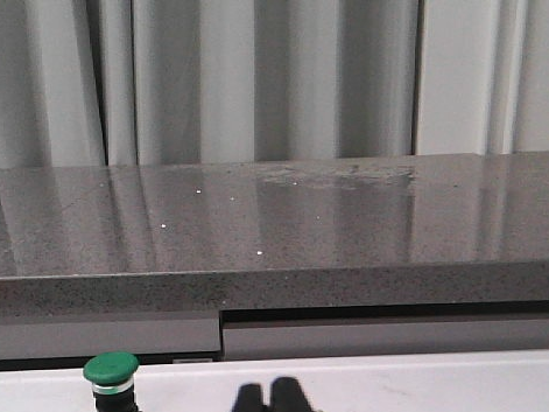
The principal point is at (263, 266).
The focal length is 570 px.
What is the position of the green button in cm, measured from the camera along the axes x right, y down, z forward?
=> (-10.9, 7.2, 40.9)
